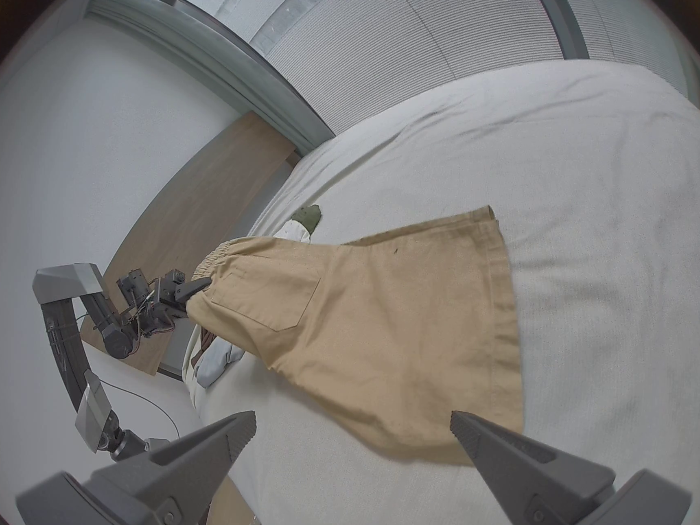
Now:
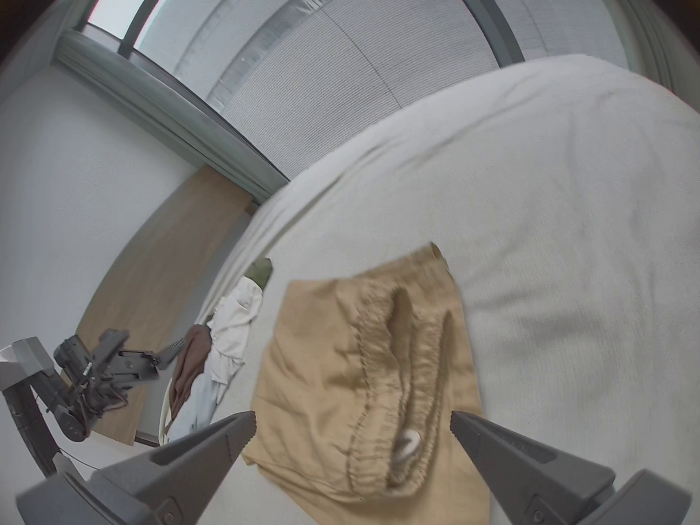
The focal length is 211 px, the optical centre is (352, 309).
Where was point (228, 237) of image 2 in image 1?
[268, 185]
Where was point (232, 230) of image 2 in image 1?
[273, 178]
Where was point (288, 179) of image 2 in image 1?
[334, 133]
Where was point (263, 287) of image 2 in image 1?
[311, 232]
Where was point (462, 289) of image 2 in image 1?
[510, 248]
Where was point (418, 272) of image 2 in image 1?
[473, 228]
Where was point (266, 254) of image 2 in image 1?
[314, 202]
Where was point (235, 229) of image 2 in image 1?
[276, 178]
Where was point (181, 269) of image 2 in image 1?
[220, 211]
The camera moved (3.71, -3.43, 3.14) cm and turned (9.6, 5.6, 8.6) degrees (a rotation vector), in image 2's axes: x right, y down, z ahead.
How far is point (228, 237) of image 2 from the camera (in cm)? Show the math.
In image 1: (268, 185)
Lens distortion: too large to triangulate
Depth ≈ 109.7 cm
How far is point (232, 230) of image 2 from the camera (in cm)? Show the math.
In image 1: (273, 178)
Lens distortion: too large to triangulate
Depth ≈ 113.0 cm
